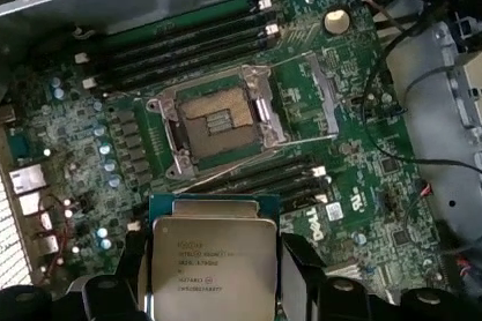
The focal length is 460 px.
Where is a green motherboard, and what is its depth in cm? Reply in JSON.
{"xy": [93, 109], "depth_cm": 36.9}
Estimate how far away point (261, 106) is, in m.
0.362
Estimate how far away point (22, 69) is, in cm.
37.4
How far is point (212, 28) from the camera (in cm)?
36.9
